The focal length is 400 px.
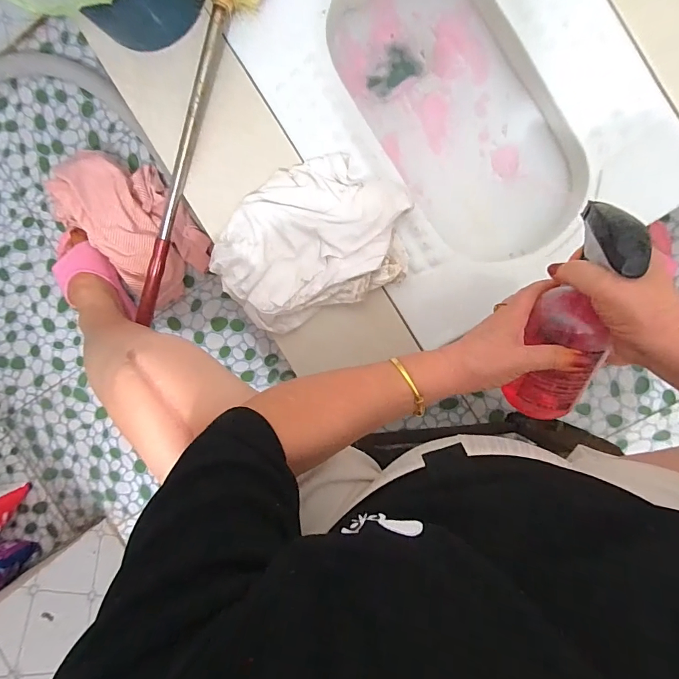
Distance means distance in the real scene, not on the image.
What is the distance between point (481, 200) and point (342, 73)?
1.119ft

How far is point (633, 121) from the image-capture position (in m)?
0.543

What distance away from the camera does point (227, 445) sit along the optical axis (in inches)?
11.63

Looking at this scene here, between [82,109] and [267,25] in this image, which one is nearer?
[267,25]

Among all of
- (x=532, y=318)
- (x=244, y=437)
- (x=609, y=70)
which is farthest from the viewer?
(x=609, y=70)

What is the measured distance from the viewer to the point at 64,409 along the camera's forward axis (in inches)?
30.73

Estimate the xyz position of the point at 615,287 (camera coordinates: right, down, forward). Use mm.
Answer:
(213, -41, 317)

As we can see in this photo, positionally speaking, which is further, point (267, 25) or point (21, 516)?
point (21, 516)

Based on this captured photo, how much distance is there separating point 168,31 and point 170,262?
34.0 cm

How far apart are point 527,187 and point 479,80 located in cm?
19.1

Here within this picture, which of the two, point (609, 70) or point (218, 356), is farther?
point (218, 356)

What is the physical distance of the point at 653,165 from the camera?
546mm

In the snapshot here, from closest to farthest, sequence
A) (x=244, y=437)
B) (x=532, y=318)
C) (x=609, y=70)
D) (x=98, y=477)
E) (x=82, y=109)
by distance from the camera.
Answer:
(x=244, y=437) < (x=532, y=318) < (x=609, y=70) < (x=82, y=109) < (x=98, y=477)

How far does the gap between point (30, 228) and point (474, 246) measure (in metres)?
0.826

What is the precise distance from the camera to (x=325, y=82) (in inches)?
22.39

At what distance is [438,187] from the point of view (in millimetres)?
668

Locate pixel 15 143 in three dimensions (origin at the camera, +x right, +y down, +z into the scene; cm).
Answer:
(-60.9, -36.9, 71.6)

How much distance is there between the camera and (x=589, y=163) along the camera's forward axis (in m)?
0.549

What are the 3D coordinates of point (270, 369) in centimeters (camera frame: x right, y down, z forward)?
(-13.2, 5.6, 74.7)

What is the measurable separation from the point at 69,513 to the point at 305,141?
2.794ft

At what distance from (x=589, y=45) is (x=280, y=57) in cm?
42.0

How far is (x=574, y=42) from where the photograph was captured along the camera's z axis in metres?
0.536

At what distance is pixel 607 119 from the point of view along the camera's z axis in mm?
546
